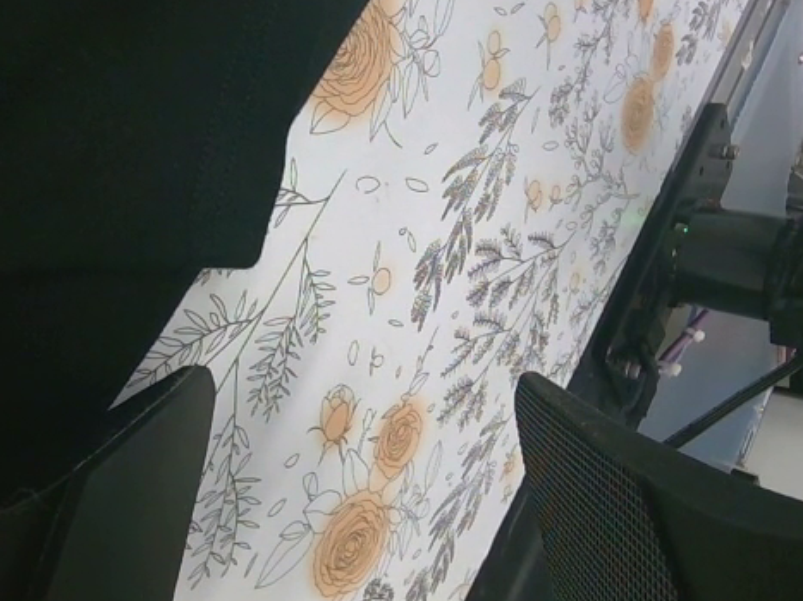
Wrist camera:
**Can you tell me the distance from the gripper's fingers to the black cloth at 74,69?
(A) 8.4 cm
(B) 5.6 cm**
A

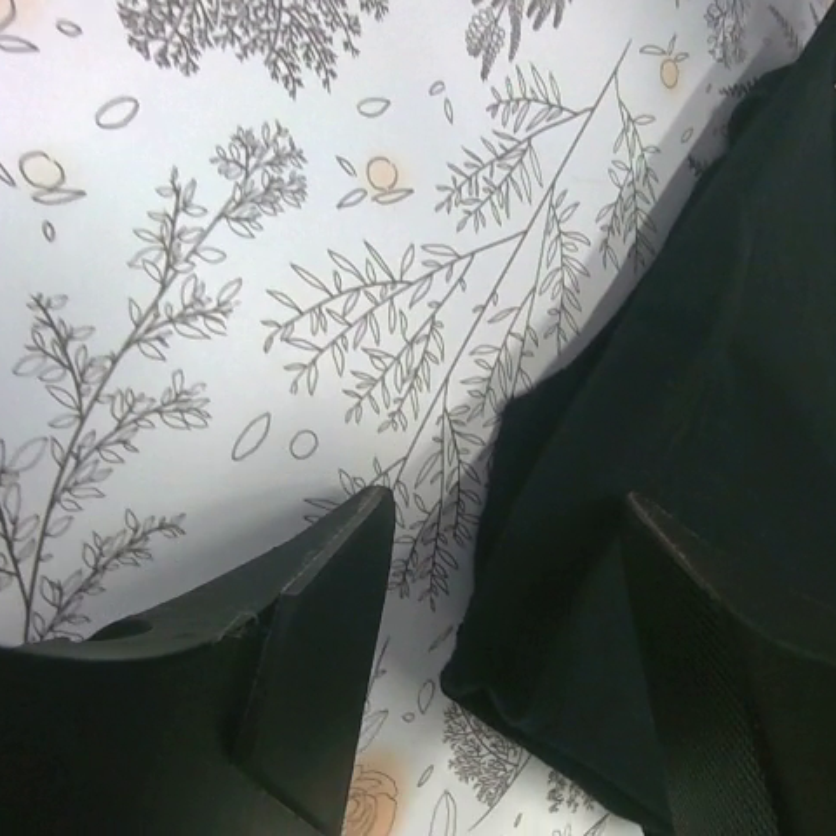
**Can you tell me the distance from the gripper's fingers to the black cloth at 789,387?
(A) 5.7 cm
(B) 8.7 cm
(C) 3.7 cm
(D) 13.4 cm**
D

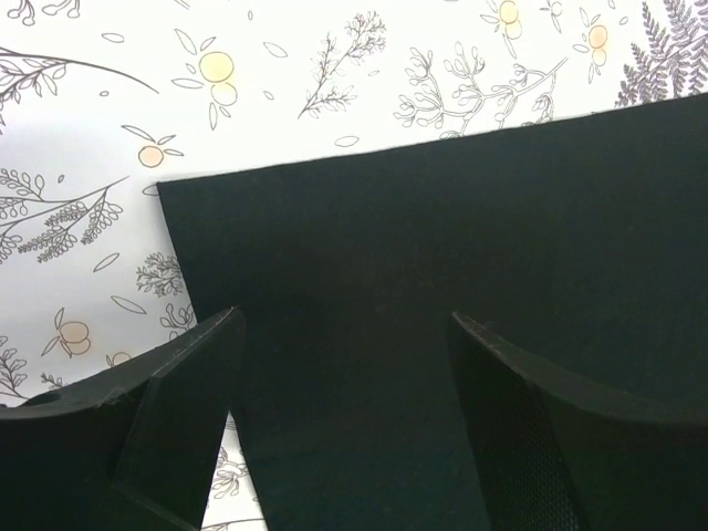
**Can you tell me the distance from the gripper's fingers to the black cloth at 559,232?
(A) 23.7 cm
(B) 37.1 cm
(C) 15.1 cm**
C

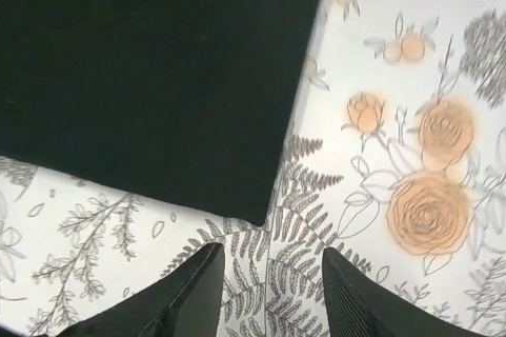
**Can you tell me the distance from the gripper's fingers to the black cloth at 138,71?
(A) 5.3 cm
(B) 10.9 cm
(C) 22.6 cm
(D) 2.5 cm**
B

